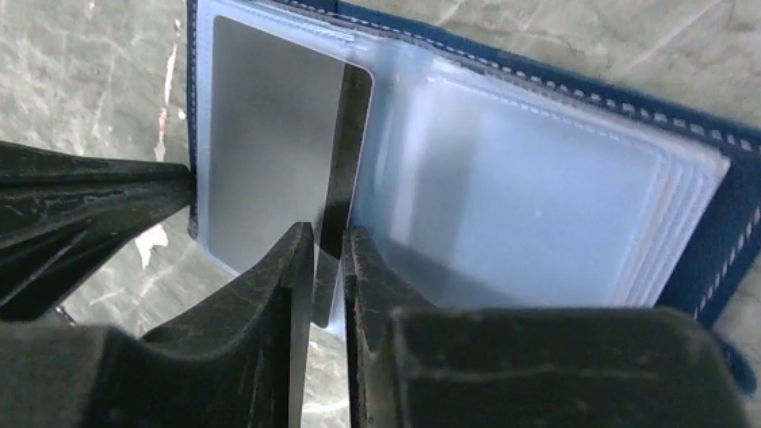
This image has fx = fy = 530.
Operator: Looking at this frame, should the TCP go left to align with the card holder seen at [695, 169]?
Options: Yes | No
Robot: No
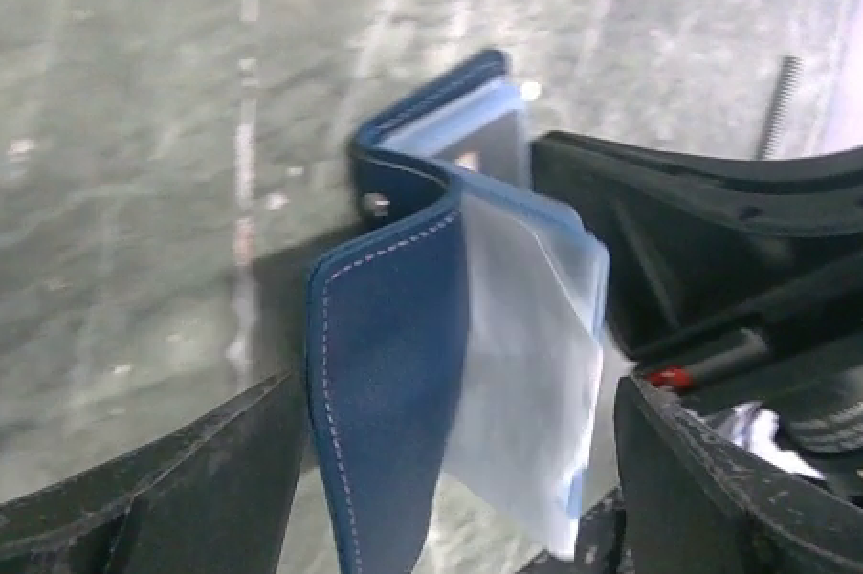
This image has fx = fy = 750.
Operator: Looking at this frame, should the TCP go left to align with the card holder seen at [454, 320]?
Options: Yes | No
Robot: Yes
